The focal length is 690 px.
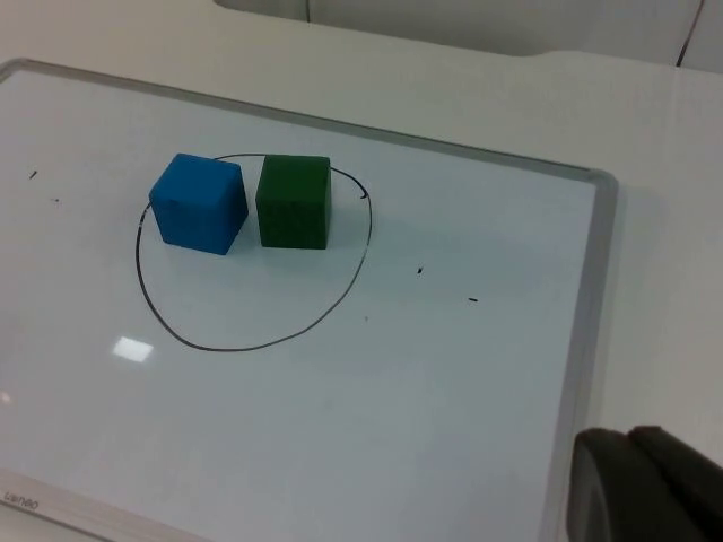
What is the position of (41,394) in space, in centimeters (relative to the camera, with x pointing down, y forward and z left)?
(6.5, 43.0, 19.7)

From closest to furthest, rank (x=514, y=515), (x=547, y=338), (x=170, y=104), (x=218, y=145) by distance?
(x=514, y=515)
(x=547, y=338)
(x=218, y=145)
(x=170, y=104)

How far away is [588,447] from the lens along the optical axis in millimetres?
112

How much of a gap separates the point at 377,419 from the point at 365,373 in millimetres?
35

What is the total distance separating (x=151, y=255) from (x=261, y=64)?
10.85 inches

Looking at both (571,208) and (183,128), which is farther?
(183,128)

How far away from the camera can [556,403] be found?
42.8 cm

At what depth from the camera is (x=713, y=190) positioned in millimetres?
569

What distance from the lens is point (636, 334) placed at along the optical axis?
0.468 metres

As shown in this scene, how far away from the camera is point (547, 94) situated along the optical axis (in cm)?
66.2

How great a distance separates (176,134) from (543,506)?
17.01 inches

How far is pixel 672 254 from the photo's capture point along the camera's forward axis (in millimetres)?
519

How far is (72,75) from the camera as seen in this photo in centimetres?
67.1

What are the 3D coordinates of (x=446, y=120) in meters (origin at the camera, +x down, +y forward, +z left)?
(-0.157, 0.634, -0.079)

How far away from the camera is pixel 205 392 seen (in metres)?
0.432

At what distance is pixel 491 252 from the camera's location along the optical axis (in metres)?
0.516

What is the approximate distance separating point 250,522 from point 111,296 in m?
0.199

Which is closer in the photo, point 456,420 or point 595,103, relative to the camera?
point 456,420

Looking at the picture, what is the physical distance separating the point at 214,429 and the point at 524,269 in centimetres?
24.8

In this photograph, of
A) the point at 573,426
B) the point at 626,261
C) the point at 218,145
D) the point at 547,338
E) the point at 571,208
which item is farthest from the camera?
the point at 218,145

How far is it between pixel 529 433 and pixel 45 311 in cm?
33.0

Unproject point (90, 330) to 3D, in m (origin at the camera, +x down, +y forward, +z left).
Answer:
(0.027, 0.464, 0.180)
